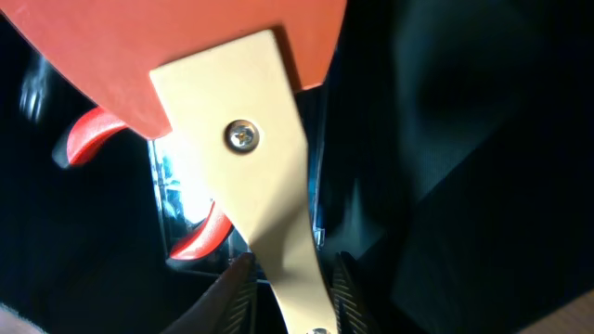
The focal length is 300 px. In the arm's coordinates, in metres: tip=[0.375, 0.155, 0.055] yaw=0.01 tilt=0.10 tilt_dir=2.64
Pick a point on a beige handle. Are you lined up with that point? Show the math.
Beige handle: at (224, 86)
Where the gripper would land: (294, 273)
Gap right in the picture: about -0.018 m
Gap up in the picture: about 0.057 m
Picture right, in the arm's axes = (cos(yaw), sin(yaw)) = (cos(0.01), sin(0.01)) = (1.000, 0.010)
Picture up, in the arm's axes = (-sin(yaw), cos(yaw)) = (-0.010, 1.000)
Move = gap right * picture right + gap up * picture up = -0.018 * (1.000, 0.010) + 0.057 * (-0.010, 1.000) = (-0.019, 0.057) m
Goal = tip + move = (0.375, 0.155) + (-0.019, 0.057) = (0.356, 0.212) m
Distance to move = sqrt((-0.019)^2 + 0.057^2) = 0.060 m
Lined up (within 0.02 m)? 0.060 >= 0.02, so no
